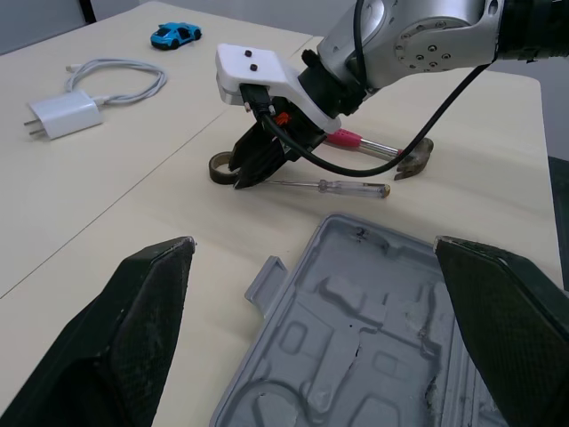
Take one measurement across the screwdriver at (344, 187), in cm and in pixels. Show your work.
Physical size: about 12.6 cm
Edge pixels: (265, 180), (389, 192)
Size in the image = sqrt((389 - 265)^2 + (192 - 180)^2) = 125 px
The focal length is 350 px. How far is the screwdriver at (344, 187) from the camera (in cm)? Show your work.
Depth = focal length * physical size / size in the image = 350 * 12.6 / 125 = 35.3 cm
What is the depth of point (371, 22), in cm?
23.7
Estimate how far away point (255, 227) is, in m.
0.328
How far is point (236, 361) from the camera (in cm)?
23.7
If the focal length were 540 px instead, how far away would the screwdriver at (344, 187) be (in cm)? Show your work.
Depth = focal length * physical size / size in the image = 540 * 12.6 / 125 = 54.4 cm
